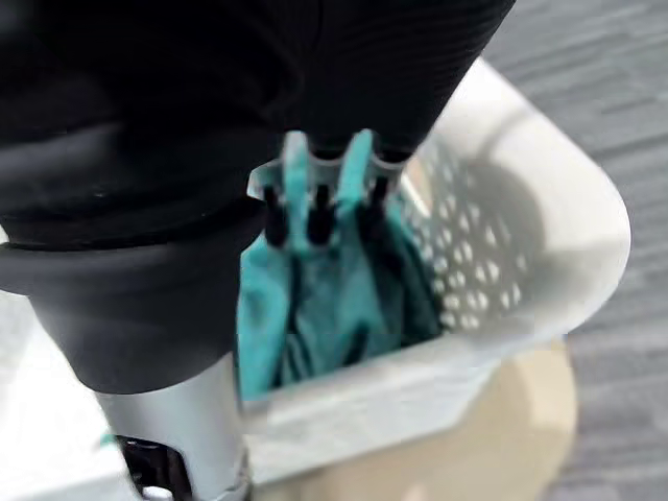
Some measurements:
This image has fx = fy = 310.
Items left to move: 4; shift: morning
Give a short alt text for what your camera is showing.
A robot's black and silver gripper over teal fabric in a white basket with holes in its side.

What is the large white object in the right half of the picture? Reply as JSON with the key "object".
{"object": "basket"}

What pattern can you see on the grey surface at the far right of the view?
It has streaky lines in lighter and darker grey.

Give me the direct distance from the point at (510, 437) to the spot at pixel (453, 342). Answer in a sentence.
The actual distance between the point at (510, 437) and the spot at pixel (453, 342) is close to 0.131 meters.

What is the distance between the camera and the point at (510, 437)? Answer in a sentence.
In camera coordinates, the point at (510, 437) has a depth of 0.185 meters.

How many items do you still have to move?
I still have 4 items to move.

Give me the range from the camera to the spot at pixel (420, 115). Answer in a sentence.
The spot at pixel (420, 115) lies at roughly 0.083 meters from the camera.

